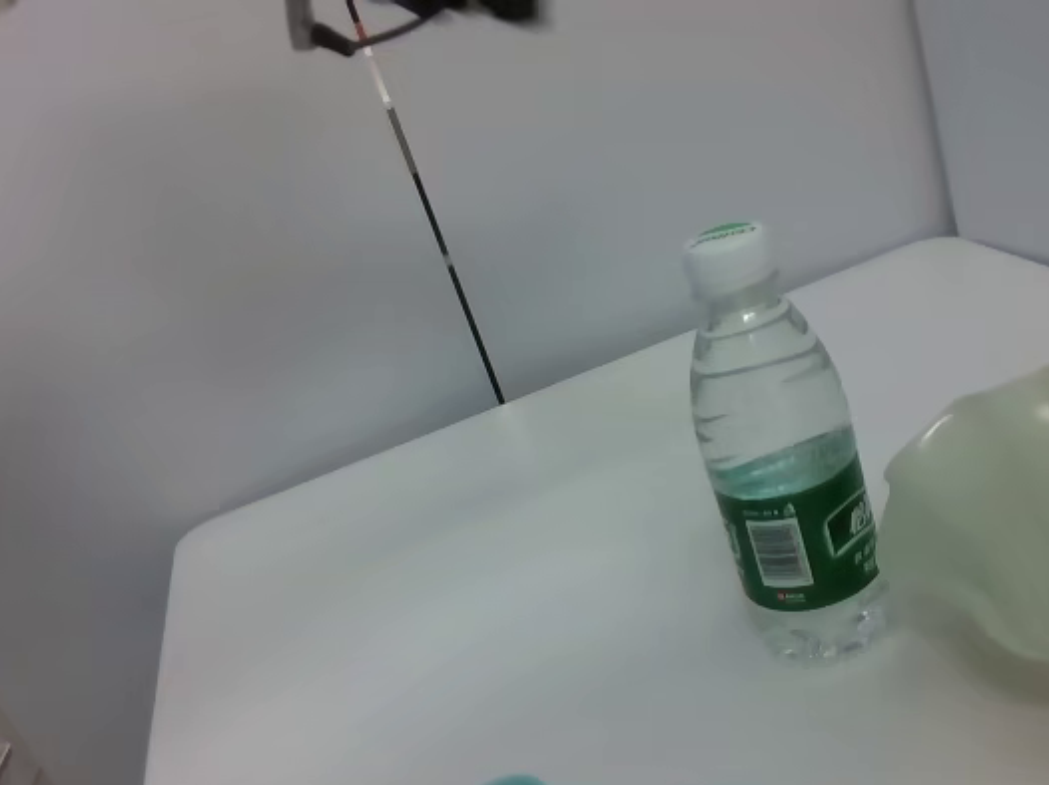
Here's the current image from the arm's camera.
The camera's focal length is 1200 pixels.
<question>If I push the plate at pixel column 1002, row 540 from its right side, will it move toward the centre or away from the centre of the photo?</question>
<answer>Toward the centre.</answer>
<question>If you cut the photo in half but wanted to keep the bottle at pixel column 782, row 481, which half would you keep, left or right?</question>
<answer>Right.</answer>
